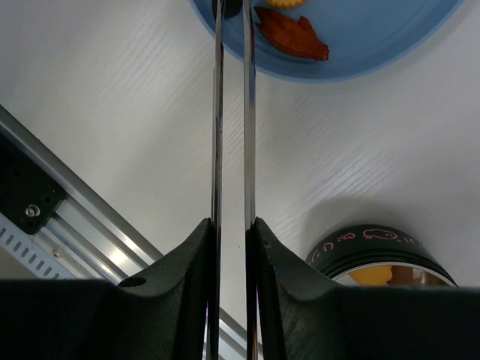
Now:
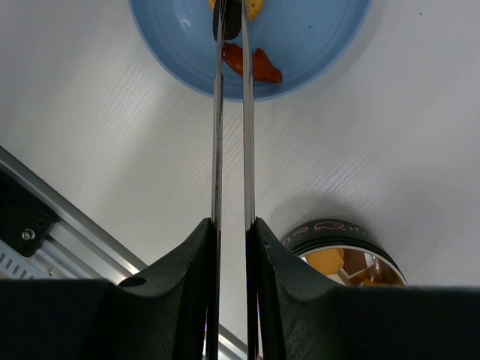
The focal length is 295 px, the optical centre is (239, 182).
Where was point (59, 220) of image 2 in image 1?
[67, 197]
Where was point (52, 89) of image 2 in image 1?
[68, 45]
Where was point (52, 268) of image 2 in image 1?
[57, 249]
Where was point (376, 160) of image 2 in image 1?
[439, 163]
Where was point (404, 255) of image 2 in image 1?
[452, 271]
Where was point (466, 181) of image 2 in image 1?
out of view
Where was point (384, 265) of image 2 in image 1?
[432, 279]
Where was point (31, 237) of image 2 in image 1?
[35, 214]
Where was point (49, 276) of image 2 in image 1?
[54, 258]
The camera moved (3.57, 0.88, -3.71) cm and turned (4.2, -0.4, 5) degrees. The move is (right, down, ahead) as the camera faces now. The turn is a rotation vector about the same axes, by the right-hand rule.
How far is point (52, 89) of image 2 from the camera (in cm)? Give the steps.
Match in image 1: (68, 45)
Lens distortion: small
Corrected for the turn = (68, 45) rotated by (-4.2, 0.4, -5) degrees = (66, 86)
Parallax in x = 66 − 52 = 14 px
Pixels from centre = 66 − 239 = -173 px
Depth = (focal length × move right − pixels from centre × move ahead) / parallax = (295 × 3.57 − (-173) × (-3.71)) / 14 = (1053.15 − 641.83) / 14 = 411.32 / 14 = 29.4 cm
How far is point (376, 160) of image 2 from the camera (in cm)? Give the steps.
Match in image 1: (439, 163)
Lens distortion: small
Corrected for the turn = (439, 163) rotated by (-4.2, 0.4, -5) degrees = (440, 167)
Parallax in x = 440 − 376 = 64 px
Pixels from centre = 440 − 239 = 201 px
Depth = (focal length × move right − pixels from centre × move ahead) / parallax = (295 × 3.57 − 201 × (-3.71)) / 64 = (1053.15 − (-745.71)) / 64 = 1798.86 / 64 = 28.1 cm
